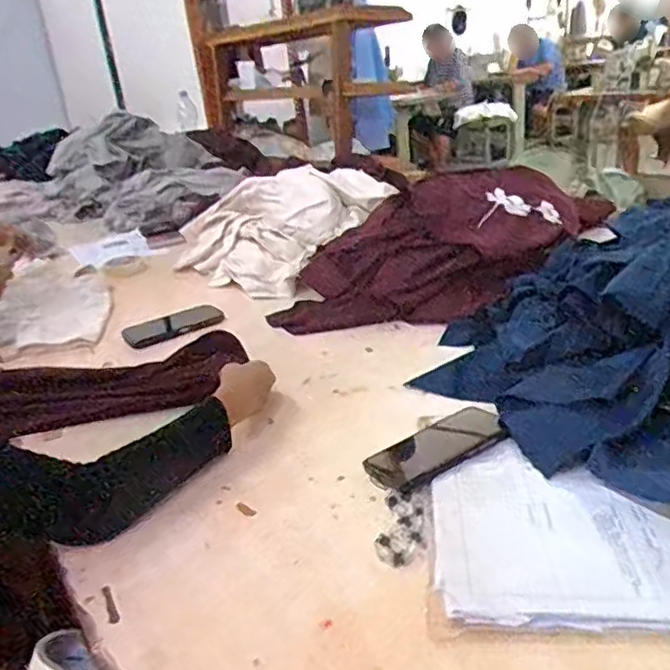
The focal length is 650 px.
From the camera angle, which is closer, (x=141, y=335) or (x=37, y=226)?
(x=141, y=335)

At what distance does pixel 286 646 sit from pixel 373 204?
105.2cm

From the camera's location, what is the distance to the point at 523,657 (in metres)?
0.46

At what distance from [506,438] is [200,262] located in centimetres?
91.1

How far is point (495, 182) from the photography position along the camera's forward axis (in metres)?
1.23

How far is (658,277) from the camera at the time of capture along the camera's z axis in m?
0.73

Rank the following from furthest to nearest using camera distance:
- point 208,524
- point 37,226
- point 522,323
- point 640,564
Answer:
point 37,226 → point 522,323 → point 208,524 → point 640,564

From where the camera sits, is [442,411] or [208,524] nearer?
[208,524]

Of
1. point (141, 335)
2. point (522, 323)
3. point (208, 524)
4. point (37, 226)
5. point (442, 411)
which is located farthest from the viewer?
point (37, 226)

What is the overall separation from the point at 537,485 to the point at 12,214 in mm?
2281

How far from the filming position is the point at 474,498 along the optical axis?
0.61 meters

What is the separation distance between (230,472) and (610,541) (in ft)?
1.30

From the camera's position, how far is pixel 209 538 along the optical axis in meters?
0.64

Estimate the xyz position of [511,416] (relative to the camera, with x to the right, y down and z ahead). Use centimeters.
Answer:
(19.8, 9.2, 72.6)

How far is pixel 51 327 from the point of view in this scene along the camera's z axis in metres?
1.23

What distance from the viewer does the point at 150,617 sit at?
1.802 ft

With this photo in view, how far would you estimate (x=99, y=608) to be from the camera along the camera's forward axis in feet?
1.89

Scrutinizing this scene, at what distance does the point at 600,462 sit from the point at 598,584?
0.15 meters

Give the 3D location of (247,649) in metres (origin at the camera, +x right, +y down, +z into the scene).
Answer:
(-0.068, 0.246, 0.505)

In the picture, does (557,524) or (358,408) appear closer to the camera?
(557,524)

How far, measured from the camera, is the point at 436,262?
3.516 feet

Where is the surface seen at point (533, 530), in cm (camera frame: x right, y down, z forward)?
(17.3, 17.0, 56.2)

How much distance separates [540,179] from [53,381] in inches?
39.00
